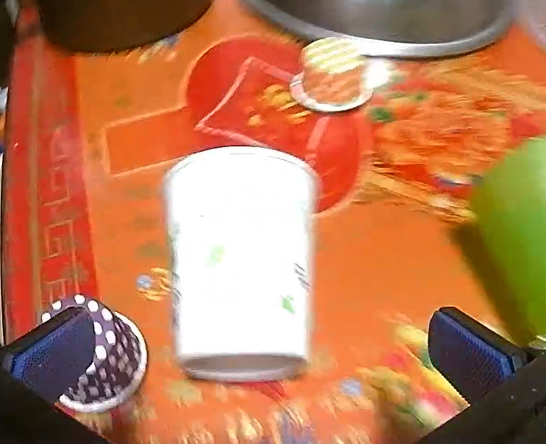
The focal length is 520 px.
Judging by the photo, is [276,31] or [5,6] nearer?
[276,31]

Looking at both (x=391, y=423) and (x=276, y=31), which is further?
(x=276, y=31)

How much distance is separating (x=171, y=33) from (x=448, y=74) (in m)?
0.209

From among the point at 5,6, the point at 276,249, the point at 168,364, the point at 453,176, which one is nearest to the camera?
the point at 276,249

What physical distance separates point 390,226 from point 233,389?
11.6 centimetres

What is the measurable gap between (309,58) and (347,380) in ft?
0.621

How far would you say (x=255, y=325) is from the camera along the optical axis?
0.581 feet

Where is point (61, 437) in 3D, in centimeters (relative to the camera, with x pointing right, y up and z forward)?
(-3.1, -3.2, 6.7)

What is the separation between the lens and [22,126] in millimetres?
319

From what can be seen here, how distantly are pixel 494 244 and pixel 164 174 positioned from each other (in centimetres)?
18.0

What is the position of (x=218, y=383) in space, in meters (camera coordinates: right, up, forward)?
(-0.024, -0.070, 0.219)

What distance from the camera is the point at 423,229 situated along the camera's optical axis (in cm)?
26.4

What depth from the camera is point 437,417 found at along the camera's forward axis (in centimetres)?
20.6

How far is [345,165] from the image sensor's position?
29.2 centimetres

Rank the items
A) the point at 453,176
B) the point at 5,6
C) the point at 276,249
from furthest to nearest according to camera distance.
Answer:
the point at 5,6 → the point at 453,176 → the point at 276,249

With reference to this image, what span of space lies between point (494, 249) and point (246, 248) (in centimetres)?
11.5

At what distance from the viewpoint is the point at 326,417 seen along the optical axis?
0.209 meters

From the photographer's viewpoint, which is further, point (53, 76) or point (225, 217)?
point (53, 76)

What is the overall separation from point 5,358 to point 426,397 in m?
0.176

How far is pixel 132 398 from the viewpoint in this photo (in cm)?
21.4

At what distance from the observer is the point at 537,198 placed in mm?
197

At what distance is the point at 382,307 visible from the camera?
0.783 feet

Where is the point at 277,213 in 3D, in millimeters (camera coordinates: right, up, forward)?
(2, 3, 196)
